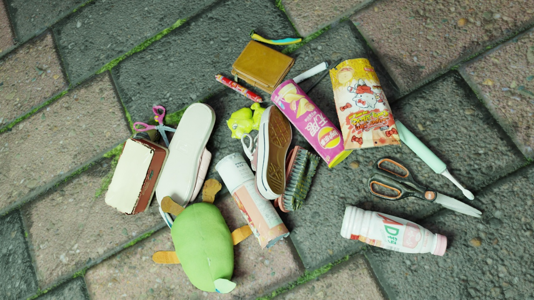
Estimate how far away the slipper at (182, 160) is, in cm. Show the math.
Opposite edges: (202, 103), (175, 201)
Physical span across the view ≈ 24.6 cm
Apparent span = √((202 - 175)² + (201 - 103)²) = 102 px
Focal length ≈ 380 px
Distance = focal length × physical span / apparent span = 380 × 24.6 / 102 = 91.6 cm
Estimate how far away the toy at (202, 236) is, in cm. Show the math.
Opposite edges: (209, 178), (209, 292)
Physical span across the view ≈ 25.0 cm
Apparent span = 292 - 178 = 114 px
Distance = focal length × physical span / apparent span = 380 × 25.0 / 114 = 83.3 cm
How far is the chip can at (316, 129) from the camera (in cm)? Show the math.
Opposite edges: (279, 84), (343, 159)
Physical span across the view ≈ 21.9 cm
Apparent span = √((343 - 279)² + (159 - 84)²) = 99 px
Distance = focal length × physical span / apparent span = 380 × 21.9 / 99 = 84.1 cm
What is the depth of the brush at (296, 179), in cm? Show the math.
Opposite edges: (306, 149), (286, 212)
Physical span across the view ≈ 14.6 cm
Apparent span = √((306 - 286)² + (212 - 149)²) = 66 px
Distance = focal length × physical span / apparent span = 380 × 14.6 / 66 = 84.1 cm
